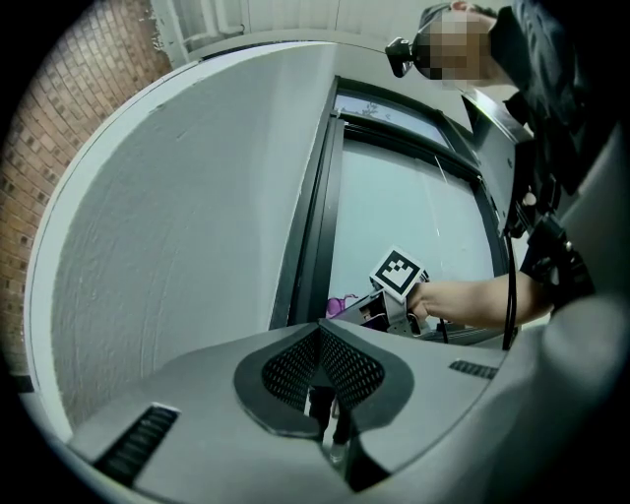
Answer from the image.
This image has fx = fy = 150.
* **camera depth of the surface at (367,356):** 6.1 cm
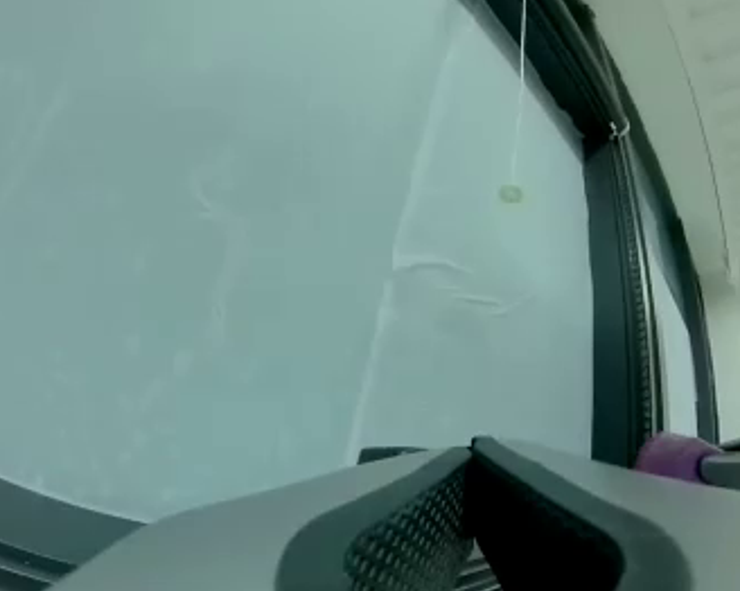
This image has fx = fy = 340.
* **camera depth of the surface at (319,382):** 20.2 cm
